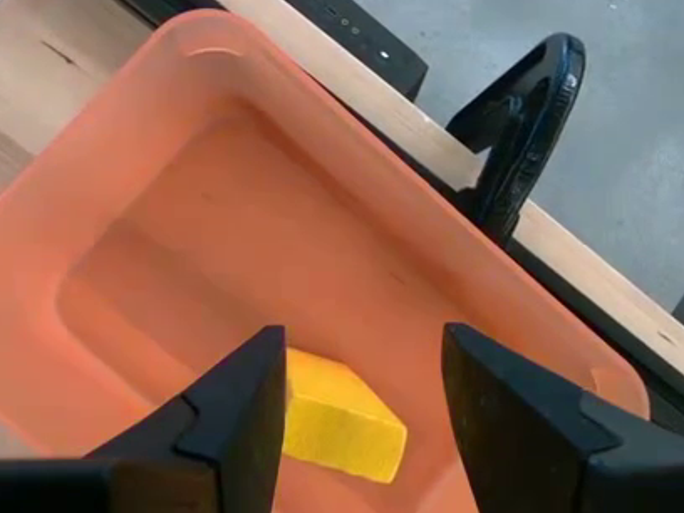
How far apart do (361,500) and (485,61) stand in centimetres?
109.5

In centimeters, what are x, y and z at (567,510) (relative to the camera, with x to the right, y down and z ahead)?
(2.6, 2.9, 6.3)

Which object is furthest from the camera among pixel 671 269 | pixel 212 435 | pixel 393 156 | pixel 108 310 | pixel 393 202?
pixel 671 269

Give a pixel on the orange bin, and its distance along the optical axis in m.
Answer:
(175, 269), 0.218 m

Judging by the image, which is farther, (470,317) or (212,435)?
(470,317)

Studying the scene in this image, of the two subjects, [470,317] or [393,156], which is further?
[470,317]

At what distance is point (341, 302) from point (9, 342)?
0.125 meters

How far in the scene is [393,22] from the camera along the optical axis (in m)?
1.124

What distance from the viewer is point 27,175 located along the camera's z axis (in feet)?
0.480

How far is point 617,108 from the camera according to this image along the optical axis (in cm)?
119.4

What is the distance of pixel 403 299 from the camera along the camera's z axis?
9.01 inches

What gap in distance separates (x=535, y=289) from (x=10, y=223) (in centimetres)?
16.0

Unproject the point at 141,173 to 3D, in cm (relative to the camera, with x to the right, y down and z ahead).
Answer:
(-7.9, -3.3, 21.2)

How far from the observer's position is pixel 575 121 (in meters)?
1.178

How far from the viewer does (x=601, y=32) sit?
3.917ft

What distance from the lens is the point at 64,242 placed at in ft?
0.677

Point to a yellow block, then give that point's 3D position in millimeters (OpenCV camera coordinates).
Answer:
(339,419), at (-1, 39, 130)

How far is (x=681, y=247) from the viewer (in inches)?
47.52

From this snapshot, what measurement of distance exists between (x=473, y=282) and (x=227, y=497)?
15.4cm
